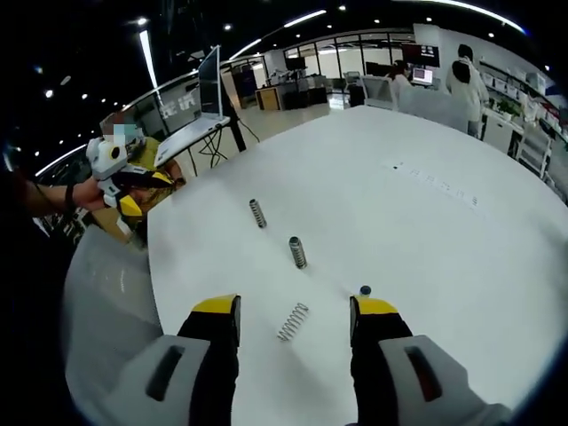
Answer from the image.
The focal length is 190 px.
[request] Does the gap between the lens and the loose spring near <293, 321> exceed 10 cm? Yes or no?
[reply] yes
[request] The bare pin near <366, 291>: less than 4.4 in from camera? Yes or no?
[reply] no
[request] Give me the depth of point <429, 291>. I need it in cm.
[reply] 18.7 cm
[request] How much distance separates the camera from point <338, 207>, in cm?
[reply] 33.9 cm
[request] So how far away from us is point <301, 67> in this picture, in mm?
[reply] 3841 mm
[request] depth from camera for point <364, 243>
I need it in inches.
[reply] 10.7 in
